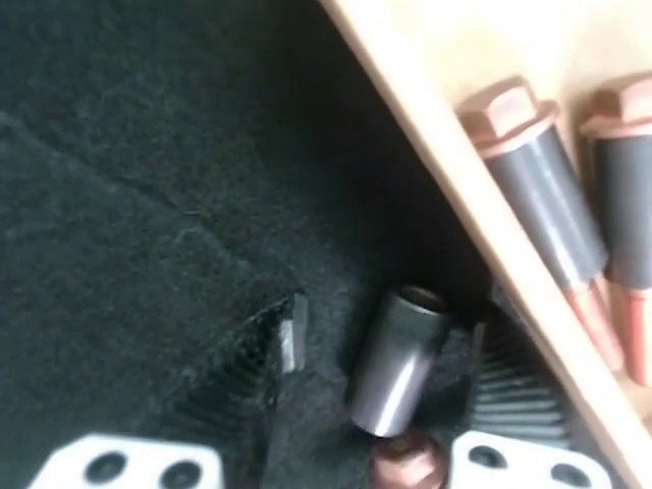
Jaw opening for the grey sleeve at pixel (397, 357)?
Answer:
0.6 inches
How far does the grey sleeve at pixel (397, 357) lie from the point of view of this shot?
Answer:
4.3 inches
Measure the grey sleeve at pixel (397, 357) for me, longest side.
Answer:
1.5 inches
